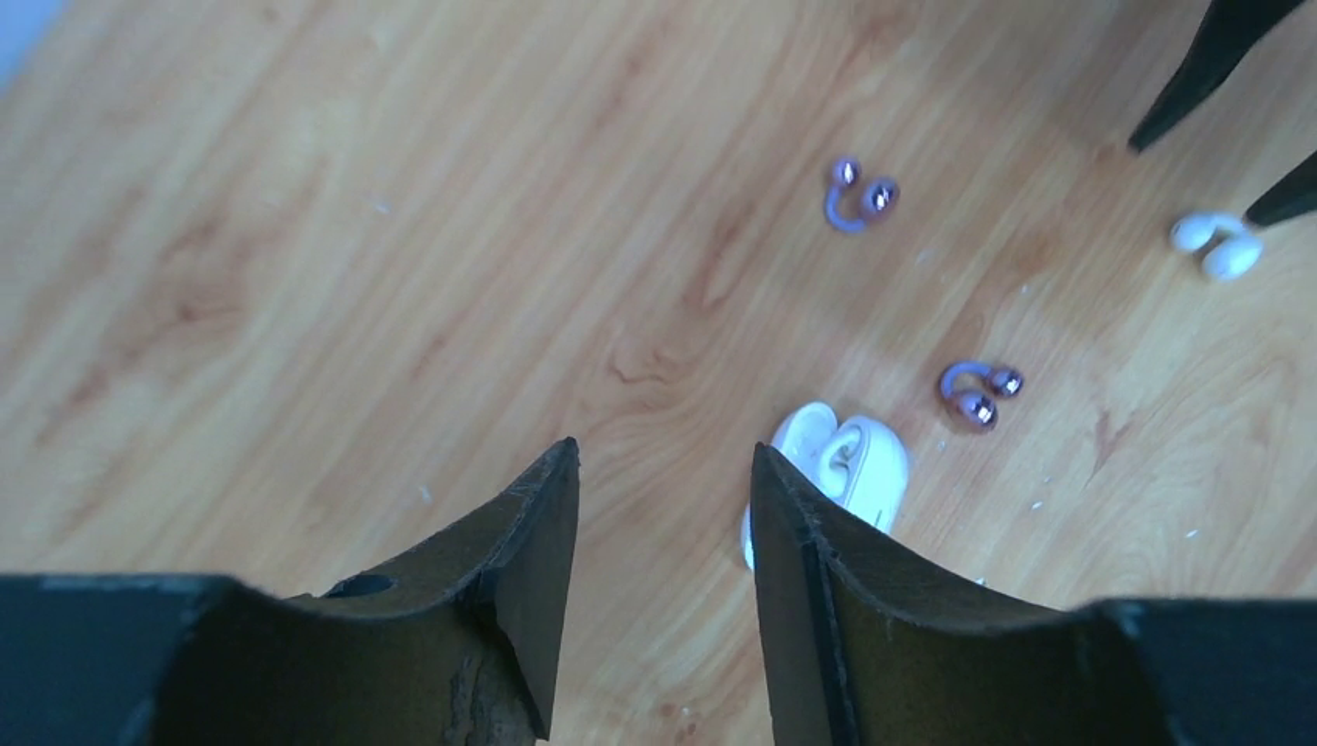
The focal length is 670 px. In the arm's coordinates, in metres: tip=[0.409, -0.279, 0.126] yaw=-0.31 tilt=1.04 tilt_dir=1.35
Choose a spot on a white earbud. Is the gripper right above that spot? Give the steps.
White earbud: at (1232, 257)
Going straight down, the gripper lands at: (710, 466)
Offset right in the picture: about 0.190 m
Offset up in the picture: about 0.076 m
Picture right, in the arm's axes = (cos(yaw), sin(yaw)) = (cos(-0.31), sin(-0.31)) = (0.952, -0.305)
Picture up, in the arm's axes = (-sin(yaw), cos(yaw)) = (0.305, 0.952)
Move = offset right * picture right + offset up * picture up = 0.190 * (0.952, -0.305) + 0.076 * (0.305, 0.952) = (0.204, 0.014) m
Target = tip + move = (0.409, -0.279) + (0.204, 0.014) = (0.613, -0.265) m
Distance to move = sqrt(0.204^2 + 0.014^2) = 0.204 m
Lined up (within 0.02 m)? 0.204 >= 0.02, so no
